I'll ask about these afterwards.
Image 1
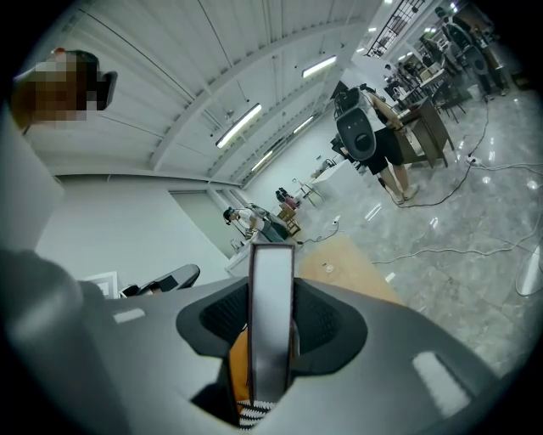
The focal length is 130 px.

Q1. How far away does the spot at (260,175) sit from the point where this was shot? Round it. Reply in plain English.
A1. Relative to the camera, the spot at (260,175) sits at a depth of 15 feet.

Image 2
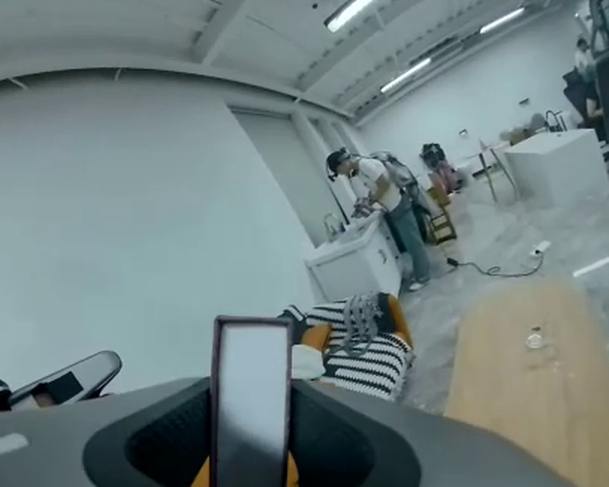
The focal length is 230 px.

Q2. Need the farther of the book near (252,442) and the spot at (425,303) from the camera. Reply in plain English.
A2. Of the two, the book near (252,442) and the spot at (425,303), the farther is the spot at (425,303).

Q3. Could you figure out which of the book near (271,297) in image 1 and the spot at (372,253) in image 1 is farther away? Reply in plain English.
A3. Of the two, the book near (271,297) in image 1 and the spot at (372,253) in image 1, the farther is the spot at (372,253) in image 1.

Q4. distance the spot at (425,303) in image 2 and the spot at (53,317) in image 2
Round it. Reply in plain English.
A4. The spot at (425,303) in image 2 and the spot at (53,317) in image 2 sit about 8 feet from each other.

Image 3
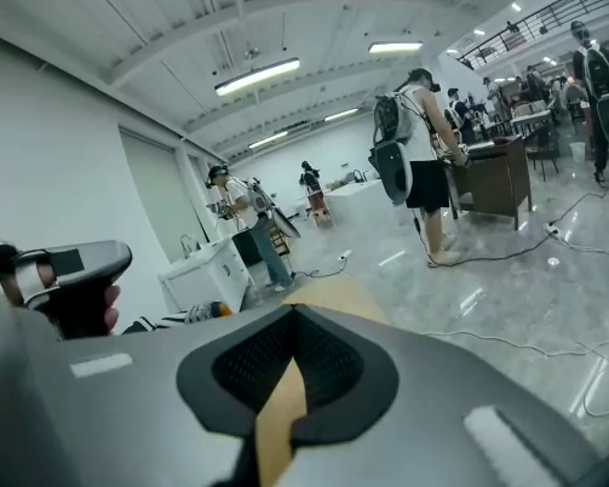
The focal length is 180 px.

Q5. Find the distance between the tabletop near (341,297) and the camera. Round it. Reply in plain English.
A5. The estimated depth of the tabletop near (341,297) from the camera is 3 feet.

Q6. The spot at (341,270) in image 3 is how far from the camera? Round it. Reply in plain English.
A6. Measured from the camera, the spot at (341,270) in image 3 is 6 feet away.

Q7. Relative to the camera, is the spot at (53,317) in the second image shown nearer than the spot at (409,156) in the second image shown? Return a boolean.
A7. true

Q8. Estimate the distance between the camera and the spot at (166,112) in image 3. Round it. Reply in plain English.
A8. Measured from the camera, the spot at (166,112) in image 3 is 6 feet away.

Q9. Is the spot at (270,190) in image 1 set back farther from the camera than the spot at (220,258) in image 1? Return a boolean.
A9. true

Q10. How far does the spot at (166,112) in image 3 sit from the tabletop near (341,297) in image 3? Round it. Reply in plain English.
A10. The straight-line distance between the tabletop near (341,297) in image 3 and the spot at (166,112) in image 3 is 11 feet.

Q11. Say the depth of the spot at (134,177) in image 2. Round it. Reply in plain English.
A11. The z-distance from the camera to the spot at (134,177) in image 2 is 3 feet.

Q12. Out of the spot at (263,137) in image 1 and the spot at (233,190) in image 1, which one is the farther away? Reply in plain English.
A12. Comparing the spot at (263,137) in image 1 with the spot at (233,190) in image 1, the object at greater depth is the spot at (233,190) in image 1.

